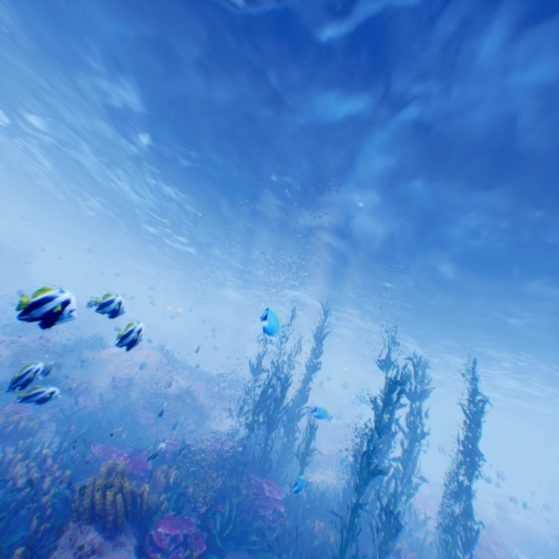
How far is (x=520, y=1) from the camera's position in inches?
215

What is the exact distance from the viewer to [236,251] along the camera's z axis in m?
22.5

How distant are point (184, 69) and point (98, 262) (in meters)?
50.7

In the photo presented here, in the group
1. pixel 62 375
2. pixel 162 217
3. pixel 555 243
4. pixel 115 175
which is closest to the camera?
pixel 555 243

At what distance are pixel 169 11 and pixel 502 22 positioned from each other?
27.2 ft

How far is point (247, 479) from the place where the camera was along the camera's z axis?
30.0ft

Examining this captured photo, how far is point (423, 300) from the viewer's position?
61.5 ft

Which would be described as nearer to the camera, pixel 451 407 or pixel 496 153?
pixel 496 153

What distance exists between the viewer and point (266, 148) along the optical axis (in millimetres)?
11273

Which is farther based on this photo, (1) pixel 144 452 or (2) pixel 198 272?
(2) pixel 198 272

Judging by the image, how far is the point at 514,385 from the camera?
29.2 metres

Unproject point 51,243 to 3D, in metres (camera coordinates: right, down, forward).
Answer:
(-40.40, -6.41, 49.44)

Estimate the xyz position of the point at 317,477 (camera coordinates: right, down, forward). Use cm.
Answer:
(212, 1103, 1559)

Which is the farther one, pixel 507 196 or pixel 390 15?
pixel 507 196

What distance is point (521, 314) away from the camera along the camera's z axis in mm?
15984

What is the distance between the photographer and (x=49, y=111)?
14133 mm

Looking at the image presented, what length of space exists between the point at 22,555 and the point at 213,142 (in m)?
12.9

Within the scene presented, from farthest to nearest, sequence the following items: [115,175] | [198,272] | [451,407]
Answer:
[451,407] → [198,272] → [115,175]

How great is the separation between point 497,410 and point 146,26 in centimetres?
6032

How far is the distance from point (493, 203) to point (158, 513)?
13.4m

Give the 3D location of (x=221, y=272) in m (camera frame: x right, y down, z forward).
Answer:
(-6.09, -0.69, 29.30)

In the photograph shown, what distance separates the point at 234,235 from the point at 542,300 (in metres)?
17.9

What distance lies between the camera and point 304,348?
2244 inches
